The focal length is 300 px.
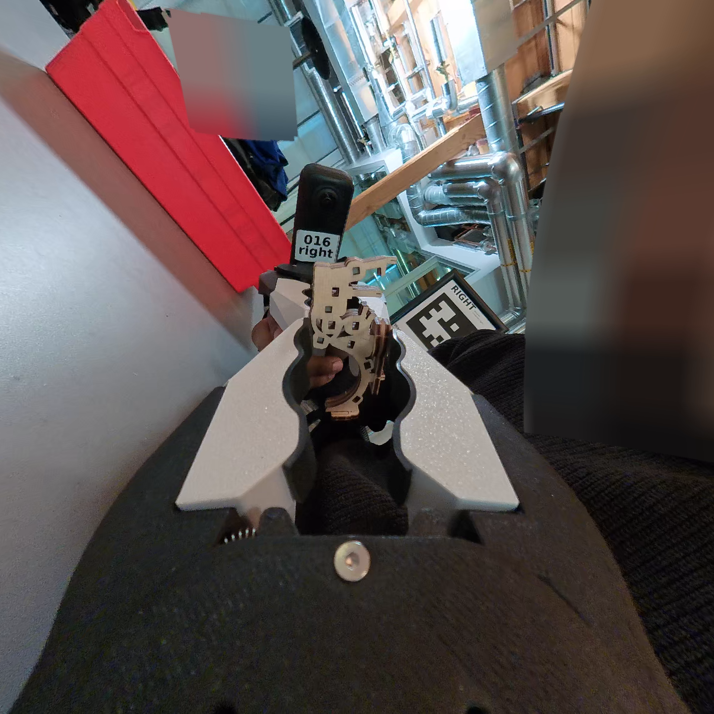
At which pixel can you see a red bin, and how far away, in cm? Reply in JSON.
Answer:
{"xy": [154, 135], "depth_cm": 31.9}

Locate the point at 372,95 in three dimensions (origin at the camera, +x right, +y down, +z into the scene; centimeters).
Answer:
(22.3, -378.6, 432.9)

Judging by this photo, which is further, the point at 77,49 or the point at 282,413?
the point at 77,49

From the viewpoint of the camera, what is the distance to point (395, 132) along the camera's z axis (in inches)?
148.43

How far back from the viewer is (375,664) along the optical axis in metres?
0.040

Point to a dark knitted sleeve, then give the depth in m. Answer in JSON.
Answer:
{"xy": [618, 541], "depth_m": 0.181}

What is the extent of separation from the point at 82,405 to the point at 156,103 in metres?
0.348

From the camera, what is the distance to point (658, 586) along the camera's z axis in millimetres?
159

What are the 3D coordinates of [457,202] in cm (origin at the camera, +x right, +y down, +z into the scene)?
(111.2, -171.8, 332.3)

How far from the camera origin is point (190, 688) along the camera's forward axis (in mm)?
38

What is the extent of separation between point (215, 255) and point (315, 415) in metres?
0.246

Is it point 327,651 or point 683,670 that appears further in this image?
point 683,670

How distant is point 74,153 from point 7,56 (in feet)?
0.296

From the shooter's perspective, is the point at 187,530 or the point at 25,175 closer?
the point at 187,530

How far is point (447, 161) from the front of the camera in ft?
9.502

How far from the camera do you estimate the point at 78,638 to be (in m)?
0.045

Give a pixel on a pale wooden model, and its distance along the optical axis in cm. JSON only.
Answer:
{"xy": [336, 309], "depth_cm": 13.0}

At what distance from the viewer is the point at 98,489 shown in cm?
10.5

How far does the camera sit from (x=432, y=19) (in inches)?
86.77
